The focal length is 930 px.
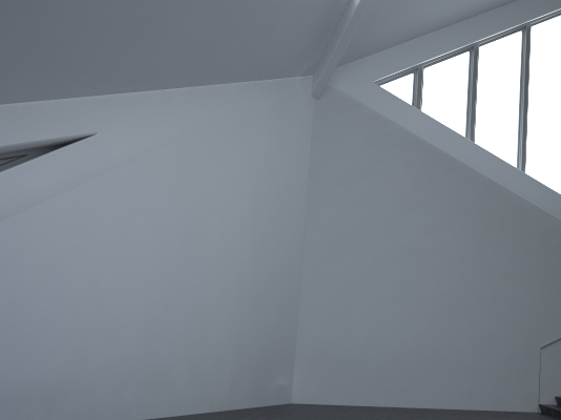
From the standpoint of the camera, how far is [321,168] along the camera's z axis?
17.3 m

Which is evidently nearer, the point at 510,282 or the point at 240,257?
the point at 240,257

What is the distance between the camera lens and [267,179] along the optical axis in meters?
15.8

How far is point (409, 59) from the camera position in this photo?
18.1m

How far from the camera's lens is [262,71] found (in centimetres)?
1544

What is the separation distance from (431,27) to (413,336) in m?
6.04

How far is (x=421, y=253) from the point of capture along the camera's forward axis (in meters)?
17.9

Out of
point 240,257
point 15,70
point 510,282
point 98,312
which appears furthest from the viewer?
point 510,282

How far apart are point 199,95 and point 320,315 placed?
511cm

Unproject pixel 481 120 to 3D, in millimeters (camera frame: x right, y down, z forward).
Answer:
(4217, -1881, 19299)

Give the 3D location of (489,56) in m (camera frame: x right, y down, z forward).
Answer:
(4.43, -3.27, 19.49)

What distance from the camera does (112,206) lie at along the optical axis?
39.8 feet

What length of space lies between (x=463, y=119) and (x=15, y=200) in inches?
434

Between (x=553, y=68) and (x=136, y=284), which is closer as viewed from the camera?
(x=136, y=284)

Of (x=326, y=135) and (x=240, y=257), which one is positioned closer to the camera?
(x=240, y=257)

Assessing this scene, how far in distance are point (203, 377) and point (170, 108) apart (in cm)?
405

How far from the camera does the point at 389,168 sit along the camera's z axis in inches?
699

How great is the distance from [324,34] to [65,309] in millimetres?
7184

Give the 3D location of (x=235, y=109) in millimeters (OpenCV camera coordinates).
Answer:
(-709, -1601, 14842)

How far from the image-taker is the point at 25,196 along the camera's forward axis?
10.8 meters

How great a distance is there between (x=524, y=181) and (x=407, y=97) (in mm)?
2961

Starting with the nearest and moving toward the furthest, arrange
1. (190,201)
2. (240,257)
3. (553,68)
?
1. (190,201)
2. (240,257)
3. (553,68)

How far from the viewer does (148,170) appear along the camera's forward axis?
12.8 meters
